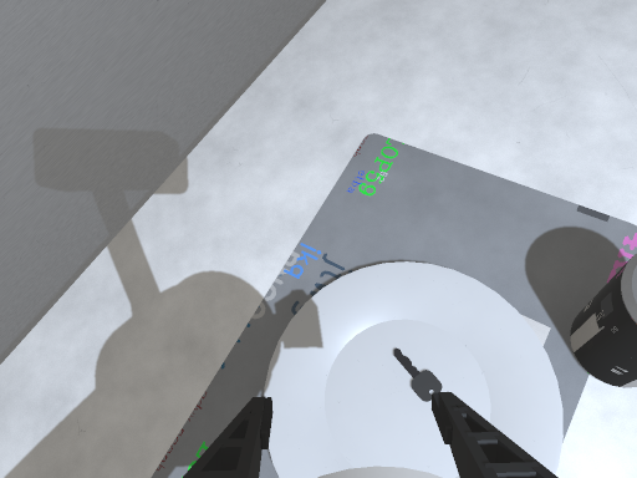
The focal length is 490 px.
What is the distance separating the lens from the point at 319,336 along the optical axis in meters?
0.415

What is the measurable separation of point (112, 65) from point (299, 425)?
19.42 inches

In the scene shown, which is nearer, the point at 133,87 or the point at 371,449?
the point at 371,449

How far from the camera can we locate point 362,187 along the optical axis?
48.1 centimetres

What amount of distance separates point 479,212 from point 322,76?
238 millimetres

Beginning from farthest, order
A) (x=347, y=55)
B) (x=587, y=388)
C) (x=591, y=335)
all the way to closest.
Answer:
(x=347, y=55)
(x=587, y=388)
(x=591, y=335)

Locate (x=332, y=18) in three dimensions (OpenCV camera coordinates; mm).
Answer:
(17, -265, 590)

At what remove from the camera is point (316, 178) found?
0.497 meters

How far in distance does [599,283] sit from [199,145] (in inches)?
16.24

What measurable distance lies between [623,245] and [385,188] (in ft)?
0.682

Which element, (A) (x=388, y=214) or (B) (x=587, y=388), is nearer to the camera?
(B) (x=587, y=388)

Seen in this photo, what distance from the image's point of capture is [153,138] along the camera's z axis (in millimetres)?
727

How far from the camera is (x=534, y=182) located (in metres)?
0.449

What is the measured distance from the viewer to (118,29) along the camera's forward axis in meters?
0.600

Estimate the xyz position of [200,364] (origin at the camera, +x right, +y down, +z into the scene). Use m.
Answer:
(-0.104, 0.111, 0.437)

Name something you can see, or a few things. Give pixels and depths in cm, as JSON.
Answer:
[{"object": "key", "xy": [419, 379], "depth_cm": 38.8}, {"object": "plate", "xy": [372, 393], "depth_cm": 39.4}]

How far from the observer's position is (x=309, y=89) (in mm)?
549

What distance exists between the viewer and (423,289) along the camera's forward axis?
0.414 m
